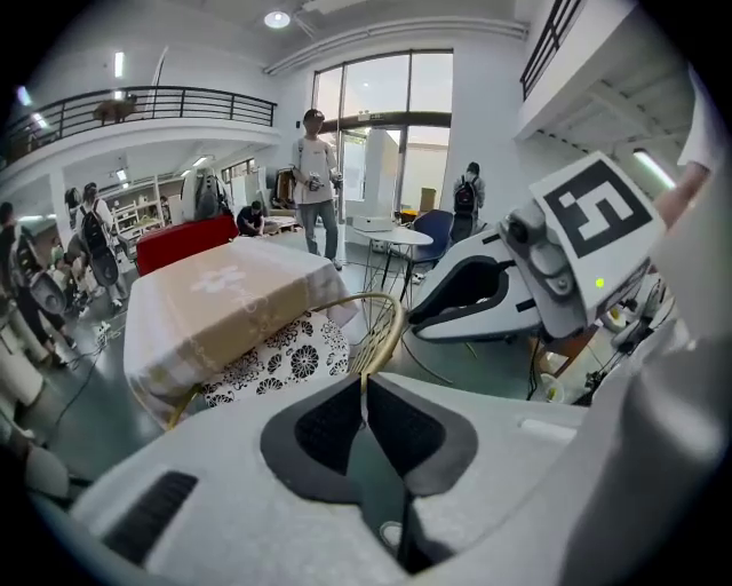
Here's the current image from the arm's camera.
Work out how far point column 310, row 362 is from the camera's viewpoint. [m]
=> approx. 0.448 m
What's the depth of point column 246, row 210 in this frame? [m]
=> approx. 2.982 m
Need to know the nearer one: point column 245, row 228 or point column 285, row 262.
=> point column 285, row 262
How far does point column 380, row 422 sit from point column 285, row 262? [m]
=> approx. 0.579 m
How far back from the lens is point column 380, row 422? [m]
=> approx. 0.085 m
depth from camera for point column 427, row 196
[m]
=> approx. 2.979 m
